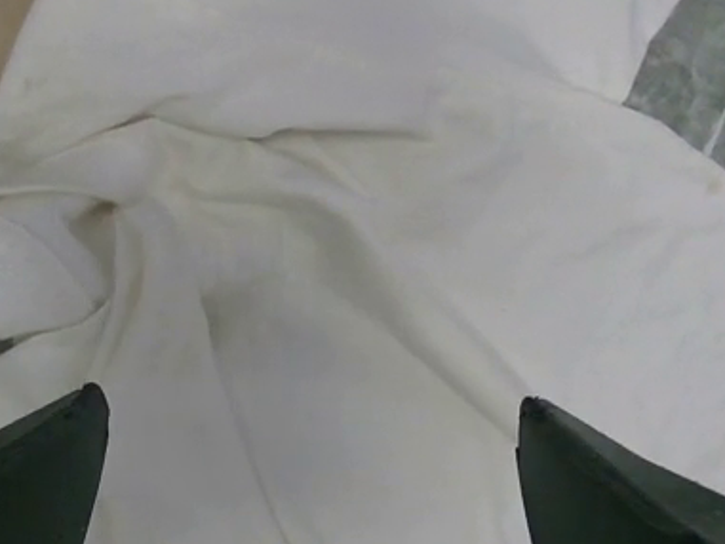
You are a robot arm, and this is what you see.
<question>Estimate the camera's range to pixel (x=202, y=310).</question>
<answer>about 11.1 in</answer>
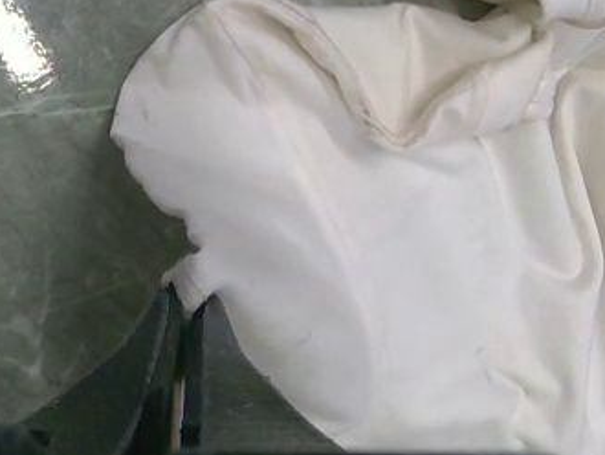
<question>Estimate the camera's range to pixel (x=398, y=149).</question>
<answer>about 11.1 in</answer>
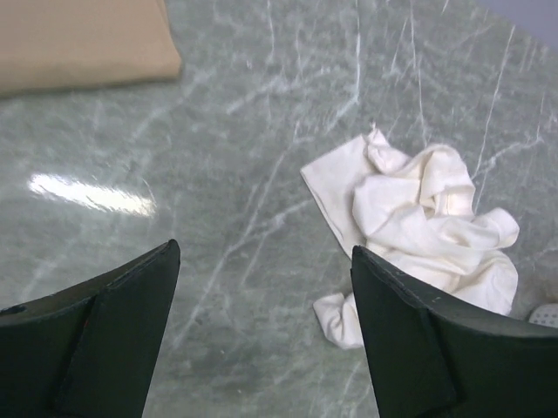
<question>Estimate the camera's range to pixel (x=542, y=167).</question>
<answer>about 23.0 in</answer>
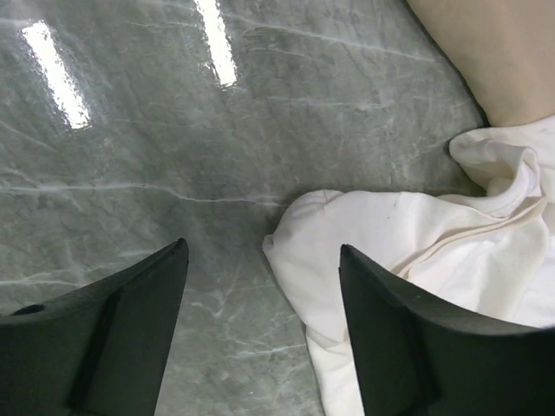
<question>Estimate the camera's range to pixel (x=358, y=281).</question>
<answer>about 4.6 in</answer>
